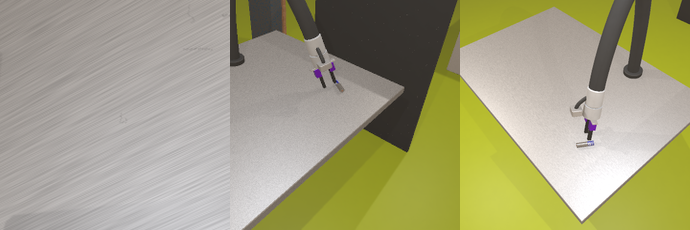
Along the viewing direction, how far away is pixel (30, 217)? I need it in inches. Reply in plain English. Its depth is about 4.3 inches.
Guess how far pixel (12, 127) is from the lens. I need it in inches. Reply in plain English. About 4.4 inches.
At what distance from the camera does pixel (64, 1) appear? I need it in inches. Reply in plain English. Looks like 4.5 inches.
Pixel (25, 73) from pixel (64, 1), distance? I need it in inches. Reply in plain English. It comes to 0.8 inches.
